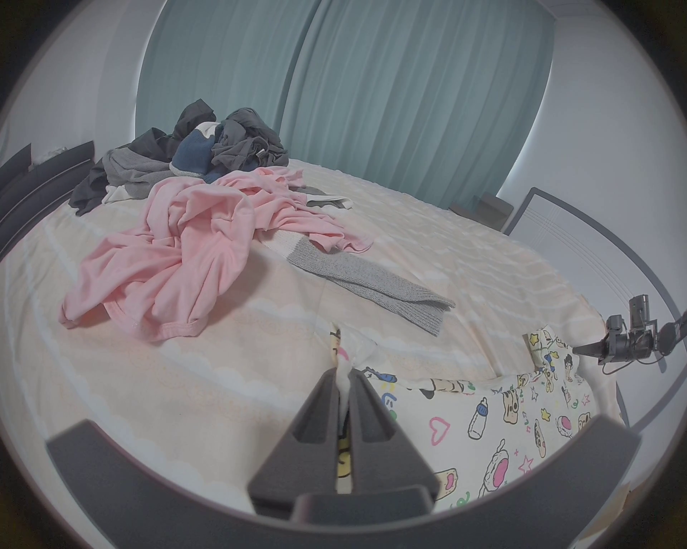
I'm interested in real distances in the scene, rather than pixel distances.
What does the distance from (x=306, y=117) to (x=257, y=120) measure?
0.96m

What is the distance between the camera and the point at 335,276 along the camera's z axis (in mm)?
232

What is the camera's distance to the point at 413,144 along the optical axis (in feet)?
3.43

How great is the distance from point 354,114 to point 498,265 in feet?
3.83

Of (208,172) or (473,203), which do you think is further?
(473,203)

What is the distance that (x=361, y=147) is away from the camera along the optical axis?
1.08m

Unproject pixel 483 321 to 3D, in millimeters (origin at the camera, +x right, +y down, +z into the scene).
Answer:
(226, 75, 251)

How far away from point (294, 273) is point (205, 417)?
0.17 metres

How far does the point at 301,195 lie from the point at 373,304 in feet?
0.78

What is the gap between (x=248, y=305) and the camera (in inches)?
6.61

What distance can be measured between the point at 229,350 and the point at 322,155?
1321 mm

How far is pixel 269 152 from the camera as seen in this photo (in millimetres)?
354

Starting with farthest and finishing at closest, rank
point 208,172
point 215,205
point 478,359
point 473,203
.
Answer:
point 473,203
point 208,172
point 478,359
point 215,205

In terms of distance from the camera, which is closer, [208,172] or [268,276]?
[268,276]

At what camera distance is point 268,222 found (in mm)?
238

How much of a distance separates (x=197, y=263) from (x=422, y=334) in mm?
242

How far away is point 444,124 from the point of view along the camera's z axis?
0.92 meters

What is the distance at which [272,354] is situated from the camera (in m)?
0.14

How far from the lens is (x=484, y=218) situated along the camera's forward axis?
4.211 ft

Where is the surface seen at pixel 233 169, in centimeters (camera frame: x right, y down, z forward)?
(-21.4, -20.4, 29.7)

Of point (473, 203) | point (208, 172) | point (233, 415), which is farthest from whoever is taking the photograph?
point (473, 203)

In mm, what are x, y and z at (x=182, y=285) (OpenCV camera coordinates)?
(-129, 9, 120)

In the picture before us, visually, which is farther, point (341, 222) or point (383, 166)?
point (383, 166)
